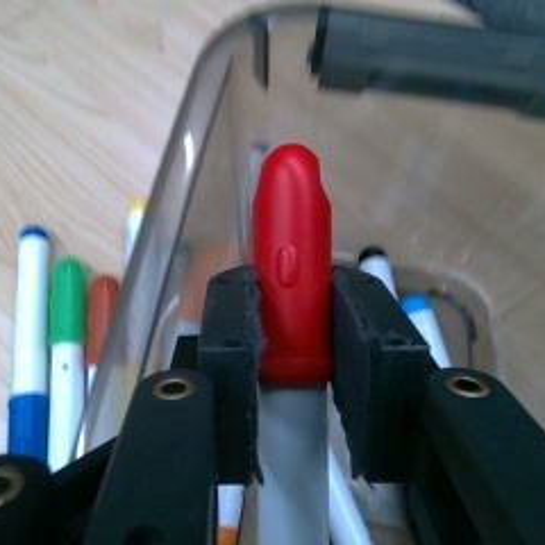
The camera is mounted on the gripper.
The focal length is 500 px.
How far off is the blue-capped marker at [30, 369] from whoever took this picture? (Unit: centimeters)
The depth is 22.0 cm.
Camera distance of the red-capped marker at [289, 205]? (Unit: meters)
Roughly 0.107 m.
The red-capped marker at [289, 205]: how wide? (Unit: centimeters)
It measures about 1.6 cm.
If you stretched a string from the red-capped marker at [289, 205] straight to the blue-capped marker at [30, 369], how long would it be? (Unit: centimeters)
They're about 16.6 cm apart.
